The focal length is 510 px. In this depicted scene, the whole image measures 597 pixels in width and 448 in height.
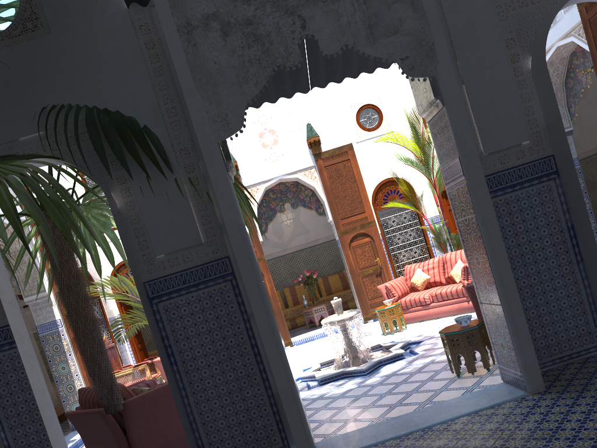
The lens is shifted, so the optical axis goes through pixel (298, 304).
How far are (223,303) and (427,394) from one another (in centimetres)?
149

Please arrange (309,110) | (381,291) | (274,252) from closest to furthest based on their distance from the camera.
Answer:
(381,291)
(309,110)
(274,252)

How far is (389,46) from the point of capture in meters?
2.40

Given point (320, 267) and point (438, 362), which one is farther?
point (320, 267)

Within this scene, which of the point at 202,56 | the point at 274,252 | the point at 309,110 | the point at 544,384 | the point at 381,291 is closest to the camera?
the point at 202,56

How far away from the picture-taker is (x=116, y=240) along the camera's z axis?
4.07 m

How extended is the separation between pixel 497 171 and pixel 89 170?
2106 millimetres

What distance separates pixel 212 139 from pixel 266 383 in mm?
1266

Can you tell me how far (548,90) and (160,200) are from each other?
208cm

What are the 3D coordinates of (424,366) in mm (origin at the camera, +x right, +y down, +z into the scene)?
(996, 484, 4031)

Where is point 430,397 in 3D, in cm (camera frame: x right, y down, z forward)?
(83, 58, 322)

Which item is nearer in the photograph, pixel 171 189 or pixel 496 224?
pixel 496 224

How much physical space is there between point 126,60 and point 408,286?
468 centimetres

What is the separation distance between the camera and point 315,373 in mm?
4845

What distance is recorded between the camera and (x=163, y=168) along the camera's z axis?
2653 millimetres

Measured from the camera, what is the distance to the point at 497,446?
206 cm

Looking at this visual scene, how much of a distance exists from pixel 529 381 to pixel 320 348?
4119 millimetres

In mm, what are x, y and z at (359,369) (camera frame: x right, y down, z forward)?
(529, 563, 4437)

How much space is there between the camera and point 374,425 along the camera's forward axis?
2.74 meters

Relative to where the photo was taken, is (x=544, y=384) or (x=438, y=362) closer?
(x=544, y=384)

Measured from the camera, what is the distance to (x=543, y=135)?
273 cm

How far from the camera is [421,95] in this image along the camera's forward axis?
102 inches

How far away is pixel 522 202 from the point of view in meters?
2.74
